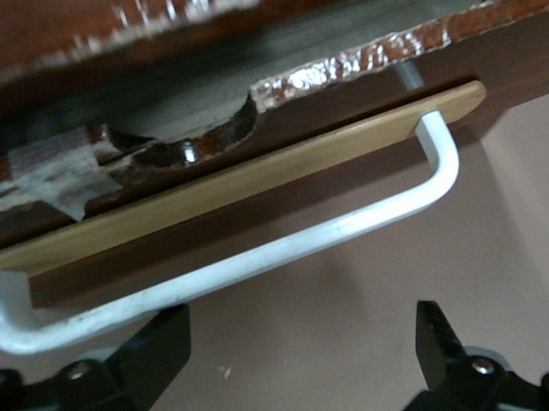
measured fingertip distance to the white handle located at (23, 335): 9.7 centimeters
